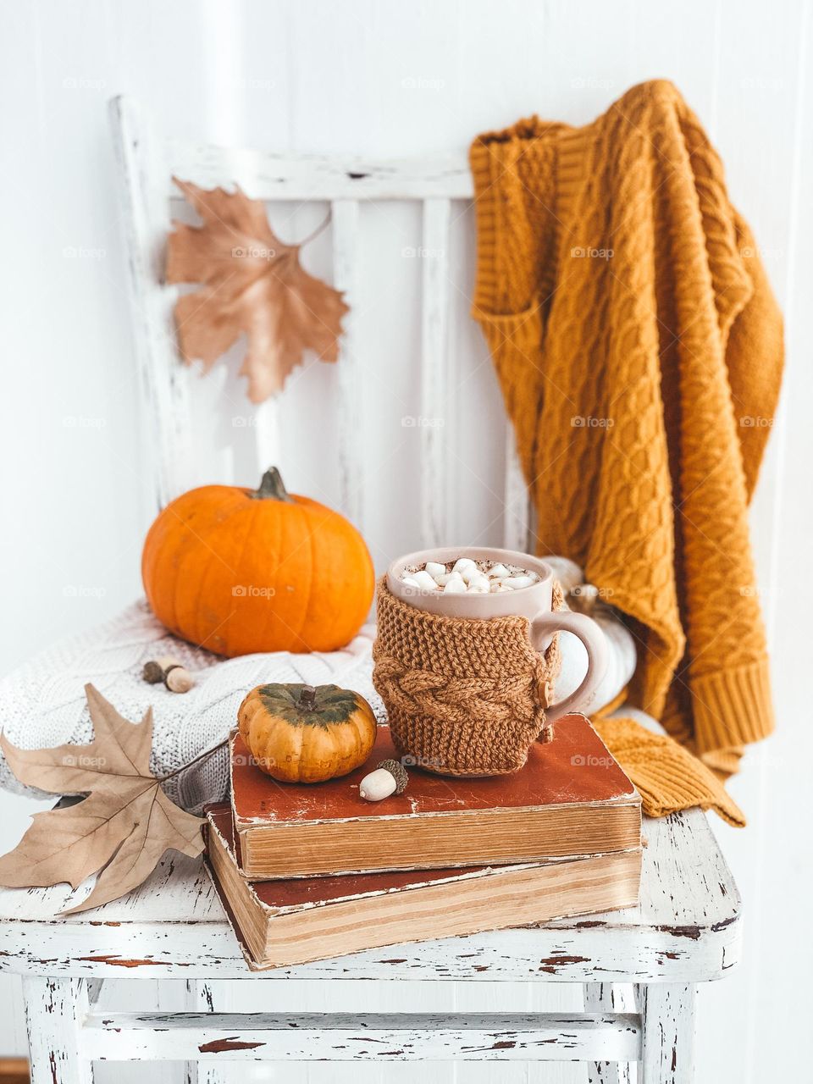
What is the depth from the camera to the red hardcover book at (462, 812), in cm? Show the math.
Edge pixels: (233, 810), (634, 787)
True span across the line of sight ~ 21.7 cm
Apparent span = sqrt((634 - 233)**2 + (810 - 787)**2) = 402 px
Focal length ~ 910 px
Distance from the camera = focal length * true span / apparent span = 910 * 21.7 / 402 = 49.1 cm
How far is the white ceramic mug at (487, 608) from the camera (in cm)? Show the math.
Edge pixels: (402, 557), (584, 709)
True span across the line of sight ~ 13.6 cm
Apparent span = sqrt((584 - 402)**2 + (709 - 557)**2) = 237 px
Distance from the camera = focal length * true span / apparent span = 910 * 13.6 / 237 = 52.2 cm
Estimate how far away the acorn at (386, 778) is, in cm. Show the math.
Edge pixels: (360, 782), (408, 782)
True span across the line of sight ~ 2.6 cm
Apparent span = 408 - 360 = 48 px
Distance from the camera = focal length * true span / apparent span = 910 * 2.6 / 48 = 49.3 cm
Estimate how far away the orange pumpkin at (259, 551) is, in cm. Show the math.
Edge pixels: (141, 567), (374, 567)
True span across the line of sight ~ 21.7 cm
Apparent span = 374 - 141 = 233 px
Distance from the camera = focal length * true span / apparent span = 910 * 21.7 / 233 = 84.8 cm
